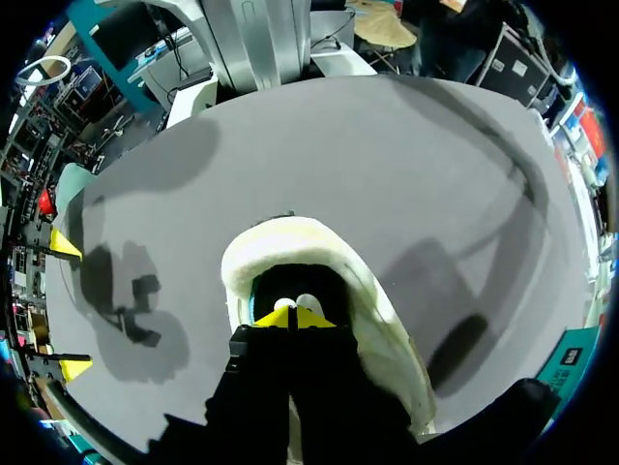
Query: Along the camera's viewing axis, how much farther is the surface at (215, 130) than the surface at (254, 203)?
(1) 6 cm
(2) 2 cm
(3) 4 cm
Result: (3)
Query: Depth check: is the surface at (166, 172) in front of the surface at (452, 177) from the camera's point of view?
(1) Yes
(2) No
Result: (2)
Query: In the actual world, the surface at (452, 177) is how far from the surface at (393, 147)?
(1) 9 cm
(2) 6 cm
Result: (1)
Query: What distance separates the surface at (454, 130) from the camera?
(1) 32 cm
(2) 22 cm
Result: (2)
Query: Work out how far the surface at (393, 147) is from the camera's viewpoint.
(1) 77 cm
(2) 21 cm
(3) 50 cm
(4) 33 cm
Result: (2)
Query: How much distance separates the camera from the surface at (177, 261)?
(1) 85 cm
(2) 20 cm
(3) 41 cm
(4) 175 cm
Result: (2)
